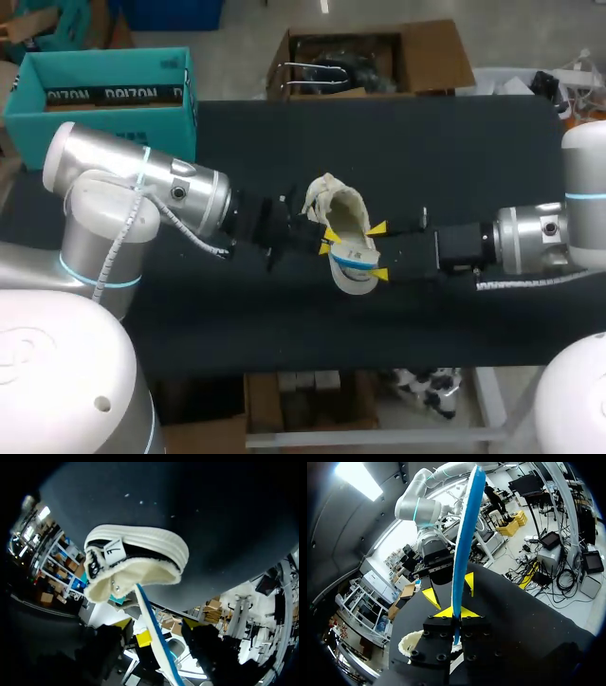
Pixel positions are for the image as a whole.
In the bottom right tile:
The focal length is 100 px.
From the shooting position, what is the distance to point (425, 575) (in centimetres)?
21.2

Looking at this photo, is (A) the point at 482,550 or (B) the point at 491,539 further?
(A) the point at 482,550

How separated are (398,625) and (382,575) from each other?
14.231ft

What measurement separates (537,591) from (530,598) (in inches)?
30.80

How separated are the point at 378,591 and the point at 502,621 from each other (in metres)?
4.145

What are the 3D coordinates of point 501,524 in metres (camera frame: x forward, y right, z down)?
(1.827, 0.961, -1.019)

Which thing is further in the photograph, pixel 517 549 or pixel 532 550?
pixel 517 549

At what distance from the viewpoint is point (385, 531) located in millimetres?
3229

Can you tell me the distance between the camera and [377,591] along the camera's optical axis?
2.803 metres

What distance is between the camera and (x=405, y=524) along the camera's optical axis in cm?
364.6

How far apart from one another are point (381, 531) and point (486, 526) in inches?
168.63

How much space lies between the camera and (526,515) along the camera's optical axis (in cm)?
198.4

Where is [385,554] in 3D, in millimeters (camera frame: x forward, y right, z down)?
(3775, -3471, -833)

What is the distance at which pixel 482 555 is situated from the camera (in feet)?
5.802

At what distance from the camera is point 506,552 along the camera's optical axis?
153.2cm

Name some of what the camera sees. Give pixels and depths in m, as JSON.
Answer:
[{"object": "insole", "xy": [466, 532], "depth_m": 0.055}]

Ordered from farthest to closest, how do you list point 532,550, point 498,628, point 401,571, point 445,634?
point 401,571 → point 532,550 → point 498,628 → point 445,634

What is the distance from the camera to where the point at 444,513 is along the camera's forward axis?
1.162 metres
